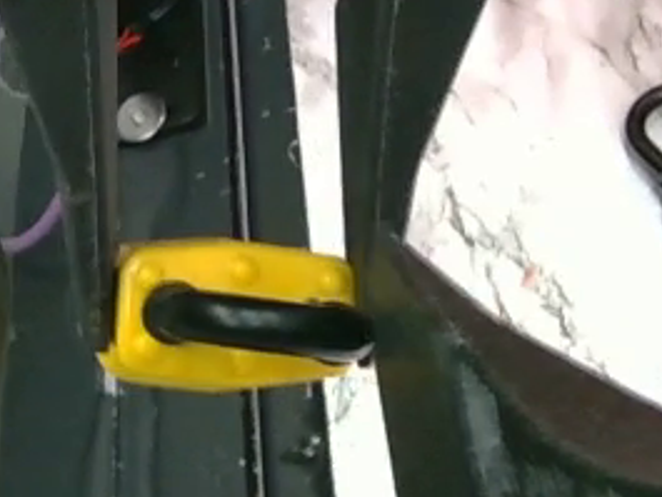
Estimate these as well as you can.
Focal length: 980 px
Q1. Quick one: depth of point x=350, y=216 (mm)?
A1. 184 millimetres.

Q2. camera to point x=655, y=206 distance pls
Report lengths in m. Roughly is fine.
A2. Around 0.41 metres.

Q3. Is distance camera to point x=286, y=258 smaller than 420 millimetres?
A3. yes

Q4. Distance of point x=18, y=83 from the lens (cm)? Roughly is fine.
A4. I'd say 56 centimetres.

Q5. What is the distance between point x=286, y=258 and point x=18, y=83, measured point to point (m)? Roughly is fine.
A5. They're about 0.43 metres apart.

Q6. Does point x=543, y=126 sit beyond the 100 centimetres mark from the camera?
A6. no

